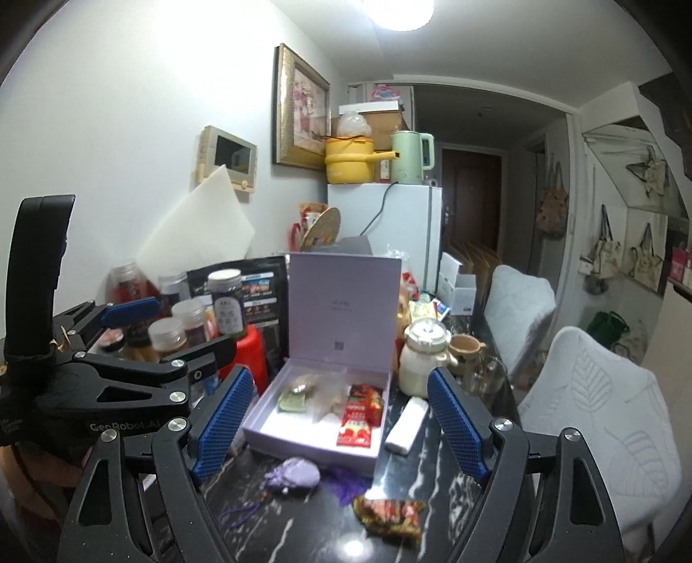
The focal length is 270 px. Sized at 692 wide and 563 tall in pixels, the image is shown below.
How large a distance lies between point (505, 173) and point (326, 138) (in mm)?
3141

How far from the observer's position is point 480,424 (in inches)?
2.96

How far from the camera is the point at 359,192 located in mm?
1093

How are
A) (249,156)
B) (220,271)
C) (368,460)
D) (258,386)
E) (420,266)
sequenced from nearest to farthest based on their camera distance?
(368,460) → (220,271) → (258,386) → (249,156) → (420,266)

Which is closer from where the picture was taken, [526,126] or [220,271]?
[220,271]

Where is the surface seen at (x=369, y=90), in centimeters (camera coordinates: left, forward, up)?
(-19.1, 137.3, 135.7)

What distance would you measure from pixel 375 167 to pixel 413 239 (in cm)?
38.6

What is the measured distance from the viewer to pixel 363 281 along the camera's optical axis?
1.626 feet

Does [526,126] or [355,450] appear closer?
[355,450]

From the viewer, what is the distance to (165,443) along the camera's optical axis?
62mm

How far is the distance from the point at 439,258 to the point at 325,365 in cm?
77.7

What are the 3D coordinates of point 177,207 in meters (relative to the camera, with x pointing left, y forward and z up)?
(0.359, 0.484, 0.194)

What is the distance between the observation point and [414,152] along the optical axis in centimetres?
98.4

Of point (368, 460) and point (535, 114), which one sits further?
point (535, 114)

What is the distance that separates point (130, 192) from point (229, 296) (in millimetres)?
305

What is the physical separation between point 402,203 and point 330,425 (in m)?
0.916

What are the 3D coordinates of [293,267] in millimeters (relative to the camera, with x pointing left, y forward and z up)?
(92, 524, 56)

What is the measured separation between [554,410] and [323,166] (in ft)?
4.069

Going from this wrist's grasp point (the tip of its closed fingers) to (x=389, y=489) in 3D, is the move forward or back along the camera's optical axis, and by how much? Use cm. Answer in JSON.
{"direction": "forward", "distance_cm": 19.0}

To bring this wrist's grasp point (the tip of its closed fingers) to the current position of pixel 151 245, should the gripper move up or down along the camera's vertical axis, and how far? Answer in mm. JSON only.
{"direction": "up", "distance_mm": 138}

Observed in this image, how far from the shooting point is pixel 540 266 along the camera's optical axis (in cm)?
197.5

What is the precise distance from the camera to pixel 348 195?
111.1 cm

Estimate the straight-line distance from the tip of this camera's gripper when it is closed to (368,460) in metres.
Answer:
0.285

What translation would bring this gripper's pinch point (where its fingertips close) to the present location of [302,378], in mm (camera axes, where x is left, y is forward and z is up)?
(79, 404, -135)

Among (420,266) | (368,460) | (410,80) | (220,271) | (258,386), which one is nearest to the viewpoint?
(368,460)

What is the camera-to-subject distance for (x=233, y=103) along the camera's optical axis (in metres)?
0.571

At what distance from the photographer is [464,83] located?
3.897 ft
